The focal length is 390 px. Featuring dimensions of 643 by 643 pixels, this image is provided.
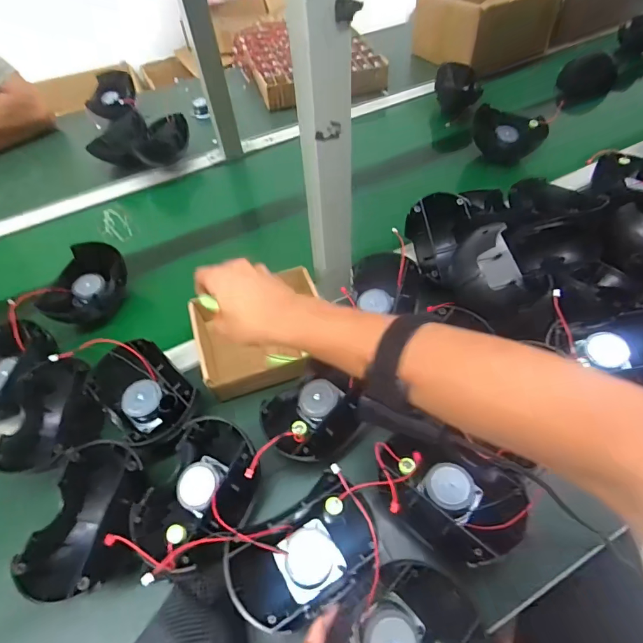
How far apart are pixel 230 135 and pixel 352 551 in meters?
0.749

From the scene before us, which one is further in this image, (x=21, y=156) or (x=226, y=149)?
(x=21, y=156)

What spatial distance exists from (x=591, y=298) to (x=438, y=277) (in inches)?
7.00

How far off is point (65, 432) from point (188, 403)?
14.4 centimetres

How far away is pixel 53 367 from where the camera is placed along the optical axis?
50.6cm

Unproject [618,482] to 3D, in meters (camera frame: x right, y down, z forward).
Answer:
(0.157, 0.085, 0.207)

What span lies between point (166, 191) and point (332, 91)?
637mm

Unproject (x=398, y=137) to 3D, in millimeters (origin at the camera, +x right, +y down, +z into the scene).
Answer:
(229, -544, 1160)

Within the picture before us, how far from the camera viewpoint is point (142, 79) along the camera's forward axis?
1.897 metres

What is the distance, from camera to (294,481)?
467 millimetres

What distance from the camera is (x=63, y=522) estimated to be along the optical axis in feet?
1.264

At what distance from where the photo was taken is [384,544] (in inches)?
15.04

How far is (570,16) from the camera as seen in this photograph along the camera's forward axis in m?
1.091

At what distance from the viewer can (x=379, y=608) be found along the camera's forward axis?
326 millimetres

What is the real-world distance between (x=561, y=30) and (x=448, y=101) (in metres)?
0.617

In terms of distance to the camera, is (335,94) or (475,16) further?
(475,16)

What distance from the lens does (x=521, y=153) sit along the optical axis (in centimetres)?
72.8

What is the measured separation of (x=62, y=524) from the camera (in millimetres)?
385

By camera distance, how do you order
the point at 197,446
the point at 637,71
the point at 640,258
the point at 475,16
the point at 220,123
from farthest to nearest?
the point at 637,71, the point at 475,16, the point at 220,123, the point at 640,258, the point at 197,446

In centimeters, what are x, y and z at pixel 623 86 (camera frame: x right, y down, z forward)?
(83.2, -64.8, 107.9)

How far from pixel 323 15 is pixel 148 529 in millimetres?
473

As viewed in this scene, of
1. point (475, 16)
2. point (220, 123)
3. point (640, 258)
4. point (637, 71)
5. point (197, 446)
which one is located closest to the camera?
point (197, 446)
